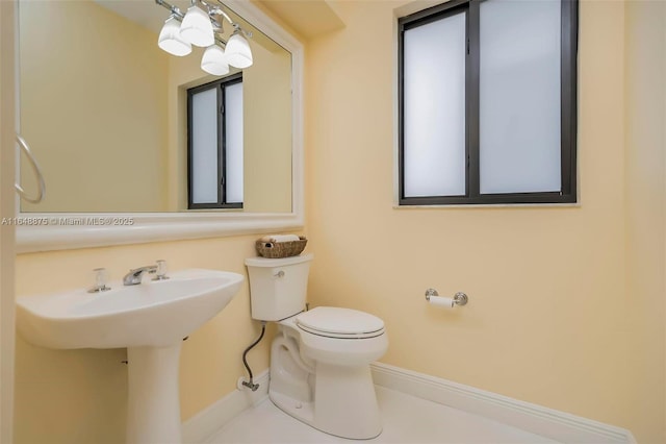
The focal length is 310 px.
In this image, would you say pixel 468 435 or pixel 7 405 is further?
pixel 468 435

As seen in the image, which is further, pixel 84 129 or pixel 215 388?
pixel 215 388

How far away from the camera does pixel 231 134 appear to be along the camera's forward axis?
172 centimetres

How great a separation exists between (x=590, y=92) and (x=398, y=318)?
1.42 metres

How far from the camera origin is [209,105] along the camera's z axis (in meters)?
1.60

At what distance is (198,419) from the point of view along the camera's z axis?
53.7 inches

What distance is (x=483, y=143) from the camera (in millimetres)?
1633

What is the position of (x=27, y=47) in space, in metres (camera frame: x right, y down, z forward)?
(-1.02, -0.58, 1.03)

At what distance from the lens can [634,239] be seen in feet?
3.89

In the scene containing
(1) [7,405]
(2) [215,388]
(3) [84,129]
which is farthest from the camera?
(2) [215,388]

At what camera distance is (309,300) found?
6.77ft

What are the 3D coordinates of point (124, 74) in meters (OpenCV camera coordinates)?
(-0.92, -0.65, 1.35)

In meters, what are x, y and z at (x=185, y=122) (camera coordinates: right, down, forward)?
(-0.73, -0.49, 1.51)

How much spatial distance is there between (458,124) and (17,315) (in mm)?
1939

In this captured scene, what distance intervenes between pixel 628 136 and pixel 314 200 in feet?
5.14

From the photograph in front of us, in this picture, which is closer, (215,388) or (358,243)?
(215,388)

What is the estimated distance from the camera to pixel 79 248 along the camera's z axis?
100 centimetres

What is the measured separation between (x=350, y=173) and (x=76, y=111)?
133 cm

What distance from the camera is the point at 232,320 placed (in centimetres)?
156

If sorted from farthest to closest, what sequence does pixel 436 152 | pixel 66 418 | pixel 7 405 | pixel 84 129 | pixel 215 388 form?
pixel 436 152 → pixel 215 388 → pixel 84 129 → pixel 66 418 → pixel 7 405

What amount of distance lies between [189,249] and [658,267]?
68.5 inches

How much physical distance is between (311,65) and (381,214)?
1.12 metres

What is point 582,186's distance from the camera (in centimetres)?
134
